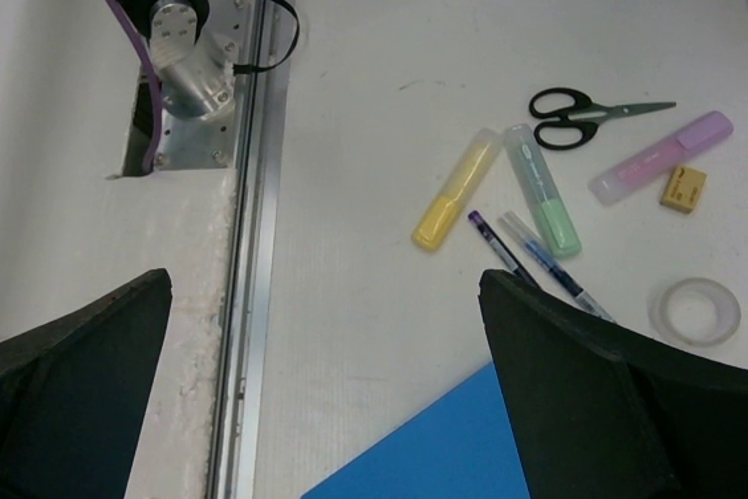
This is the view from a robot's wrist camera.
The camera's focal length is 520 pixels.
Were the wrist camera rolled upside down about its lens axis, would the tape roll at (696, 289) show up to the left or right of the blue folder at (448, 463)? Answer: left
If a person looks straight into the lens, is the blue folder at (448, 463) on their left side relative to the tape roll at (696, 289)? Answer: no
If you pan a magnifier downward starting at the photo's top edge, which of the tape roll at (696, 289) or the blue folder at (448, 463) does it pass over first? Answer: the tape roll
